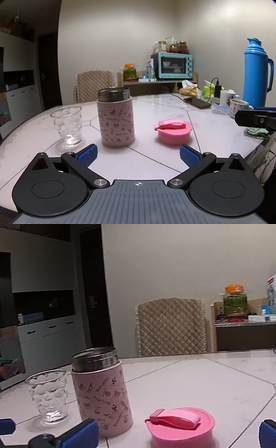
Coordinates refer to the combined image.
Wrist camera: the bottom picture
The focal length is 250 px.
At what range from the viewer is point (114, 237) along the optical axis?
1664 mm

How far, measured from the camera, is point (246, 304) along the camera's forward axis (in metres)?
1.32

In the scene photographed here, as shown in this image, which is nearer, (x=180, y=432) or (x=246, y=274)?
(x=180, y=432)

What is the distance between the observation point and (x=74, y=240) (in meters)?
3.28

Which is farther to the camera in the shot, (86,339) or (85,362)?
(86,339)

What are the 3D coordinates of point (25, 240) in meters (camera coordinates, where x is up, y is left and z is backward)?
(1.071, 1.284, -2.443)

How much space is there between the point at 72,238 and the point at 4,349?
1.80 meters

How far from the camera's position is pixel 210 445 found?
0.971ft

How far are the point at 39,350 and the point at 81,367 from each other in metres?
2.45

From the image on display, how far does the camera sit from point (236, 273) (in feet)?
4.61

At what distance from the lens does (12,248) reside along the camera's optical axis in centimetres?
226.6

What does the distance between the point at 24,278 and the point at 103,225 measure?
4.100 feet

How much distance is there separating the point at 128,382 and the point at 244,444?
1.257 feet

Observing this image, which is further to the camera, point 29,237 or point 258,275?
point 29,237

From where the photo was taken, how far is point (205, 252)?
1457mm

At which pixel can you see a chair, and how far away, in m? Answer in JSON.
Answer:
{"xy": [171, 327], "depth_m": 1.465}

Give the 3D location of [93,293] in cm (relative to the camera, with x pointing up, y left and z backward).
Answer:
(58.1, 60.3, -332.0)

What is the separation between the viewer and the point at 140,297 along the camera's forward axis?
5.423ft
